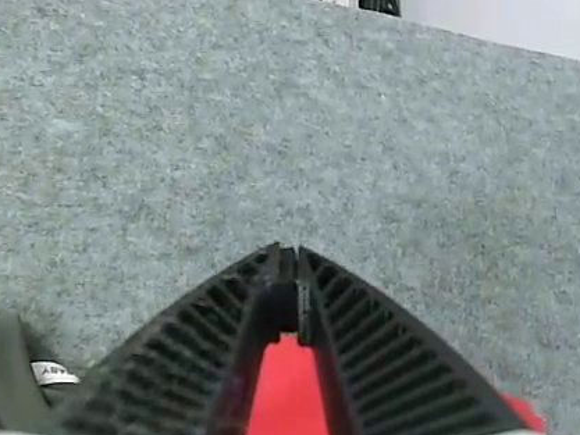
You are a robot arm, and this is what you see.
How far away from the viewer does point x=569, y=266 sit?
0.352 m
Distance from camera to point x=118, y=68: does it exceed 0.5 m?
No
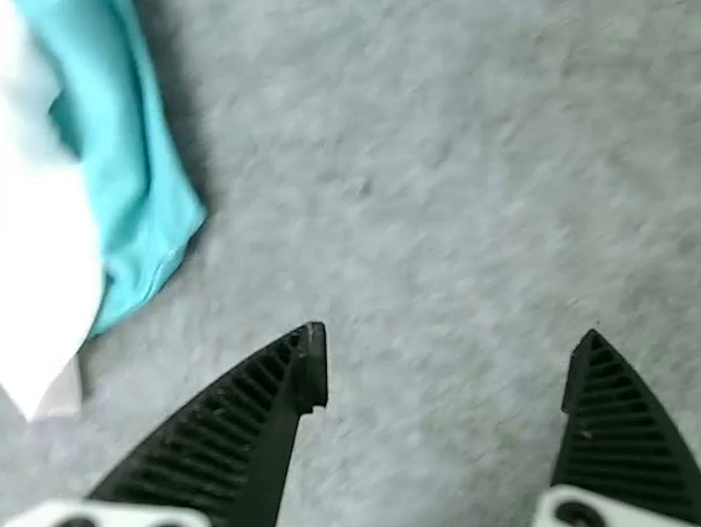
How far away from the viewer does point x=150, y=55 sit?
0.225 m
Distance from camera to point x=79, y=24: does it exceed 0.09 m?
Yes
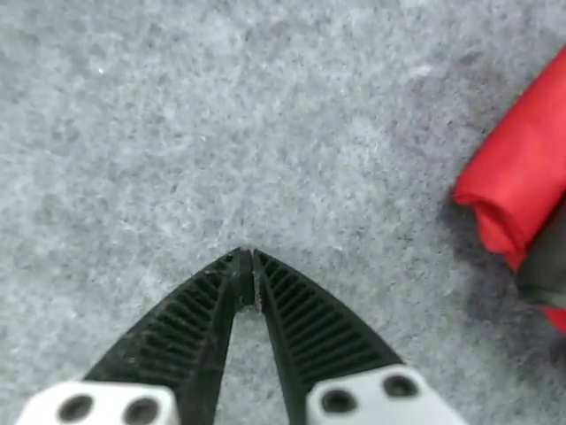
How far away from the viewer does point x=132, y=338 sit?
0.092 m
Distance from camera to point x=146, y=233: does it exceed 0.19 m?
No
